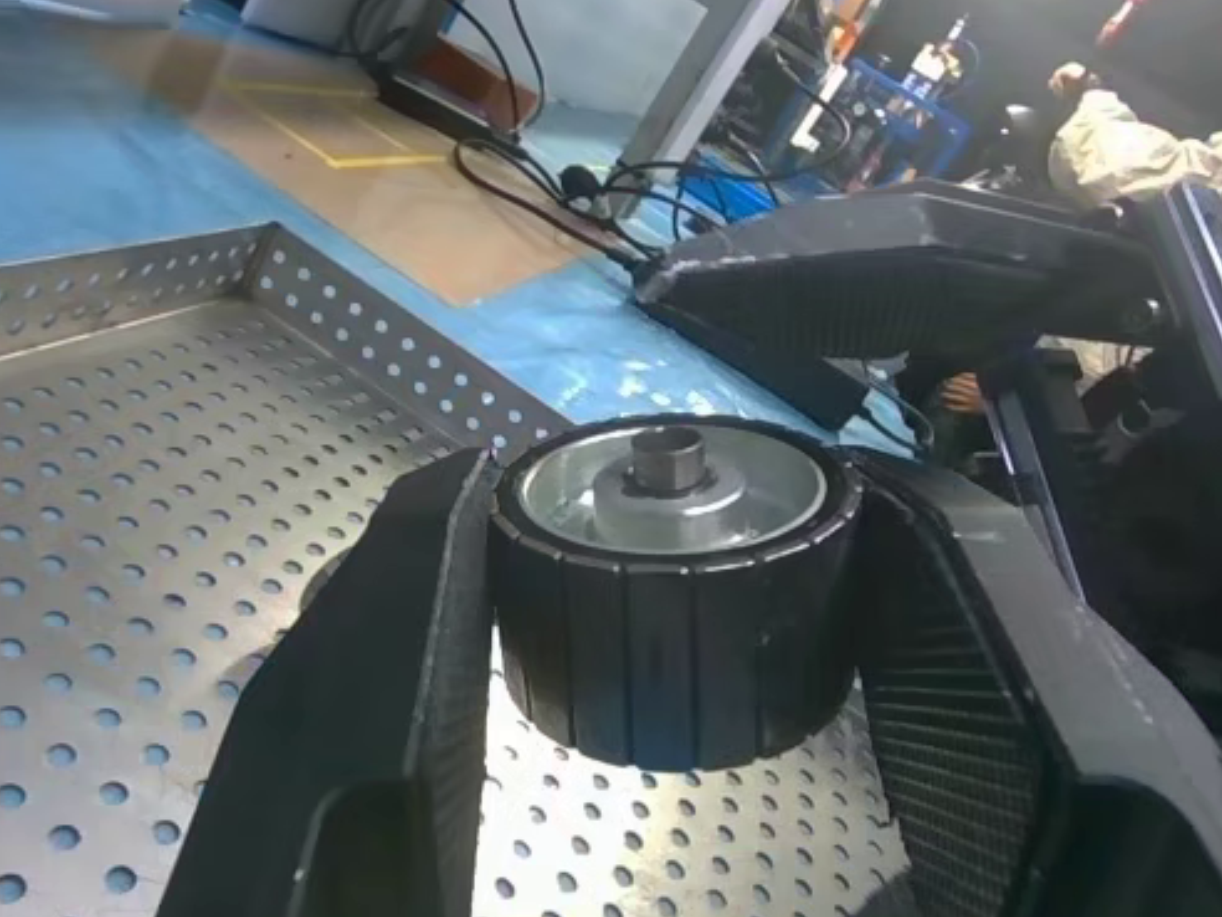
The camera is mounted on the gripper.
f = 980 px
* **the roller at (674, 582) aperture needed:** 3.4 centimetres.
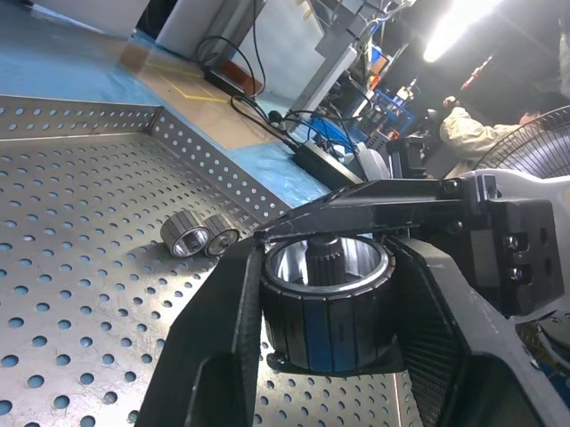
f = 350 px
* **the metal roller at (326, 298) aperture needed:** 3.1 centimetres.
